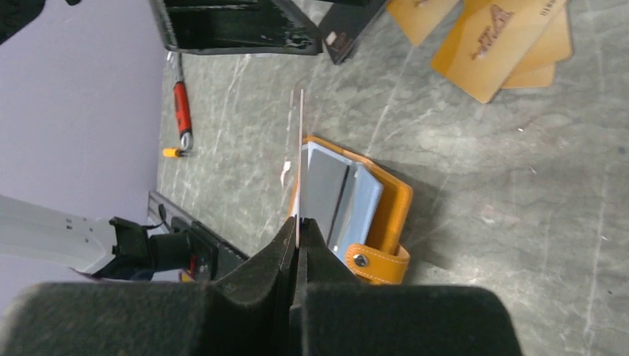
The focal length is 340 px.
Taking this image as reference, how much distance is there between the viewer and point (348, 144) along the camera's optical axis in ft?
1.031

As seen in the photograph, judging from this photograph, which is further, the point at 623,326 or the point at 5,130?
the point at 5,130

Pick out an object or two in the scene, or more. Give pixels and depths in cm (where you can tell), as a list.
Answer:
- black card (344, 37): 31.4 cm
- orange credit card (300, 150)

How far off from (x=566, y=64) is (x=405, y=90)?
10.5cm

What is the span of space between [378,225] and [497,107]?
0.109 meters

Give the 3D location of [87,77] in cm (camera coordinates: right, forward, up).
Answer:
(-46.6, 70.1, 20.7)

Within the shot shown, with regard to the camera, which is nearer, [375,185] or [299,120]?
[375,185]

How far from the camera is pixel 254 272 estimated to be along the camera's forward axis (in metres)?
0.084

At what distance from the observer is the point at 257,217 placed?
17.33 inches

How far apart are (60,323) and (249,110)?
44.0cm

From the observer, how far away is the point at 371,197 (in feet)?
0.785

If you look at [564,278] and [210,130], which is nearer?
[564,278]

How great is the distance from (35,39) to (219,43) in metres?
0.681

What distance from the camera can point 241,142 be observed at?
472mm

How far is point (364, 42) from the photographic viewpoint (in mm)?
300

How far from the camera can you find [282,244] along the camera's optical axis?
0.106m

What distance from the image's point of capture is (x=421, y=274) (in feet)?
0.833

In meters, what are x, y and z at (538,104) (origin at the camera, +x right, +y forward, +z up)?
(0.129, 0.196, 0.042)
